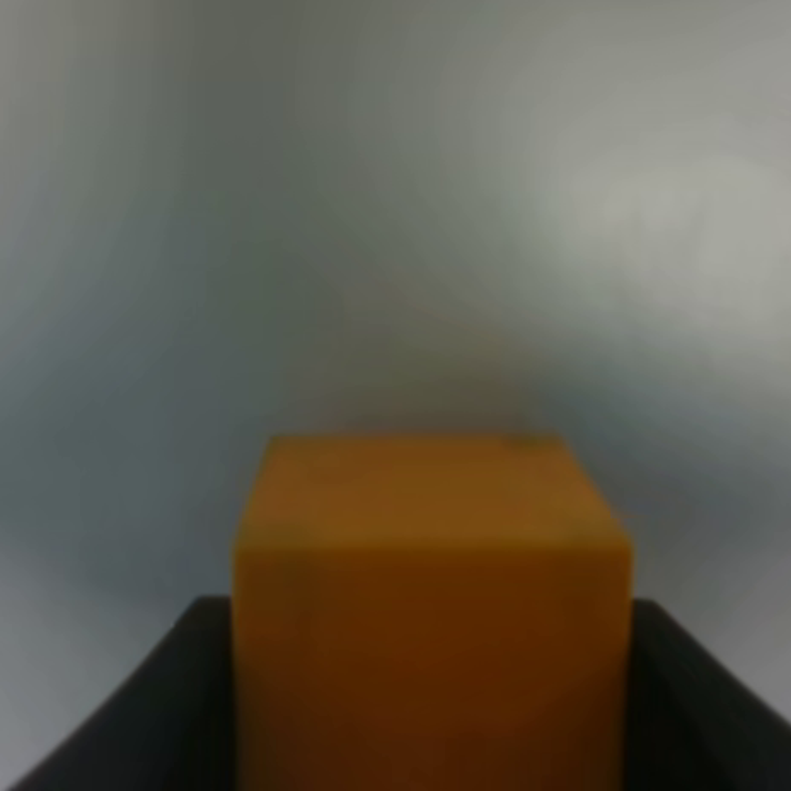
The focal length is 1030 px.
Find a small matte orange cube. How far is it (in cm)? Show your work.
Position in the image: (432, 585)
Edges: (234, 613), (629, 613)
Size in pixels = 629 − 234 = 395 px
True size ≈ 4.0 cm
Depth = focal length × true size ÷ size in pixels = 1030 × 4.0 ÷ 395 = 10.4 cm
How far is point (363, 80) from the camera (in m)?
0.134
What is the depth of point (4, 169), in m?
0.138
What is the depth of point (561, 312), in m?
0.141
